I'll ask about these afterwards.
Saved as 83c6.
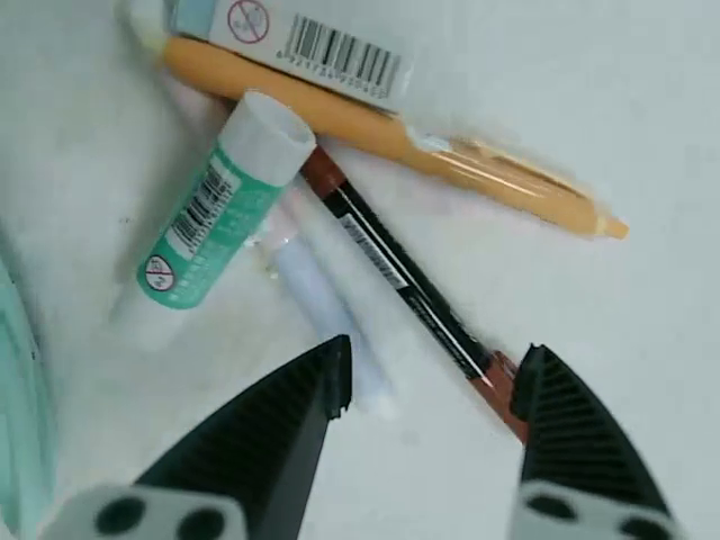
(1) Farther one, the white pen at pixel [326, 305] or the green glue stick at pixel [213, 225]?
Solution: white pen
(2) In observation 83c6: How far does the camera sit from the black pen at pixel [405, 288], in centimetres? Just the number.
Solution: 17.4
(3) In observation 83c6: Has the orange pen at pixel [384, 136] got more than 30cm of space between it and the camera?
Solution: no
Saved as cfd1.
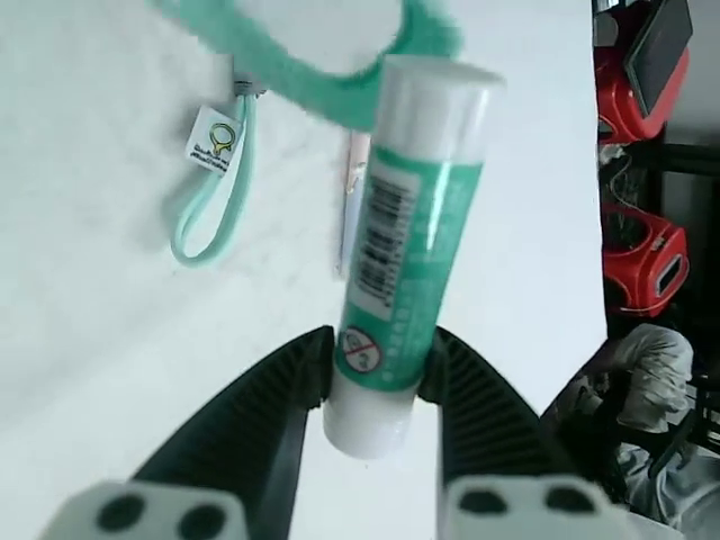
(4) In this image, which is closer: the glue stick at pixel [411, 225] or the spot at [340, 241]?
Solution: glue stick at pixel [411, 225]
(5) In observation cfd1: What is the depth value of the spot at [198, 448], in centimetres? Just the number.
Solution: 8.9
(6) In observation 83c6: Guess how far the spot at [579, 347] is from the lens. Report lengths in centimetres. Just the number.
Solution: 19.6
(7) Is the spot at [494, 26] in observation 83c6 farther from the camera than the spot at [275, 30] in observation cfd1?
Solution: no
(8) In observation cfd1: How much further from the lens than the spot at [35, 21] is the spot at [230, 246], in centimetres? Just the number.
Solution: 10.9
